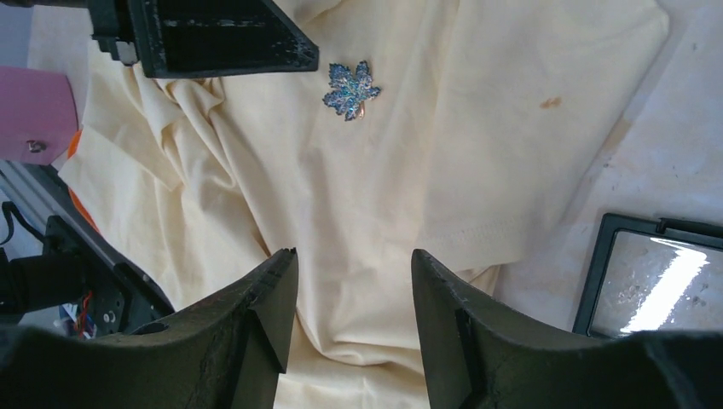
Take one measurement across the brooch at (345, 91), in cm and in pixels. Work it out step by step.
Physical size ≈ 3.8 cm
Edge pixels: (333, 108), (367, 62)
Size in the image = √((367 - 333)² + (108 - 62)²) = 57 px
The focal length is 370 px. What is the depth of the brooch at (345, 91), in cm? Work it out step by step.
Distance from the camera = focal length × physical size / size in the image = 370 × 3.8 / 57 = 24.7 cm
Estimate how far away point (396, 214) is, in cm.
24.3
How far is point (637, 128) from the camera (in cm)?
17.6
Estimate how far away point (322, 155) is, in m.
0.263
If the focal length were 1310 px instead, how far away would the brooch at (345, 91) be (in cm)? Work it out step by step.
Distance from the camera = focal length × physical size / size in the image = 1310 × 3.8 / 57 = 87.3 cm
